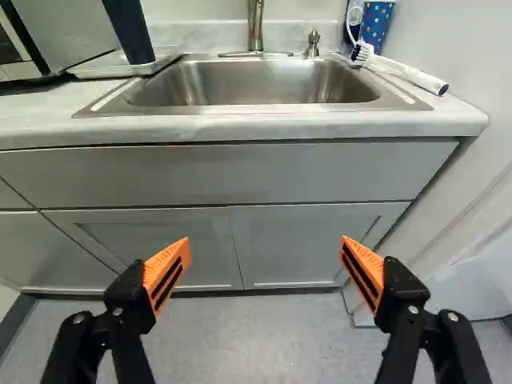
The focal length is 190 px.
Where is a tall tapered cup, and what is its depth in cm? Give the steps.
Position in the image: (129, 32)
Edge pixels: (116, 35), (145, 25)
Size in the image = sqrt((145 - 116)^2 + (35 - 25)^2) = 31 px
True size ≈ 7.8 cm
Depth = focal length * true size / size in the image = 190 * 7.8 / 31 = 47.8 cm
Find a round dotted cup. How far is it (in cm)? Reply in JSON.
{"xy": [376, 24], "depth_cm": 55.5}
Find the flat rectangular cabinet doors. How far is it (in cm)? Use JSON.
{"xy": [296, 240], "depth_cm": 57.2}
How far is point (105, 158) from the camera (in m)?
0.344
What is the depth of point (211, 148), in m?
0.335
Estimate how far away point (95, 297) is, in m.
0.921
